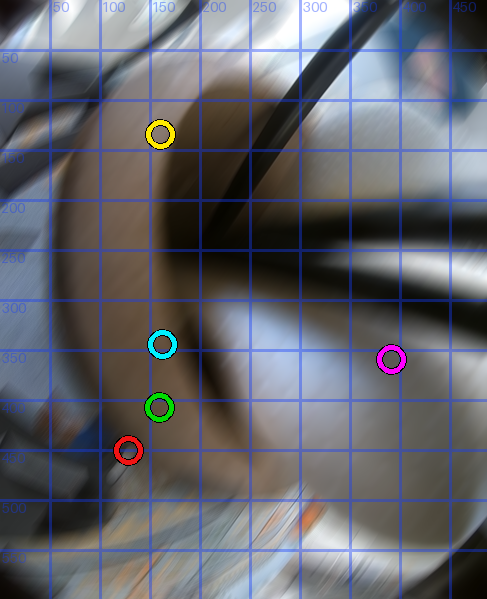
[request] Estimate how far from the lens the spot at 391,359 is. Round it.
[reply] ~4 centimetres
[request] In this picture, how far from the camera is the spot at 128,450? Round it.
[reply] ~4 centimetres
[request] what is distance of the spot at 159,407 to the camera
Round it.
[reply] ~4 centimetres
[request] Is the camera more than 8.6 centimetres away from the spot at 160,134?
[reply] Nope
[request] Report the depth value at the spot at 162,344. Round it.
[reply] ~4 centimetres
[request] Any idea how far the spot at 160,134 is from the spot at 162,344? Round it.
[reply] ~5 centimetres
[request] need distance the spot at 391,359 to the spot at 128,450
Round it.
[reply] ~6 centimetres
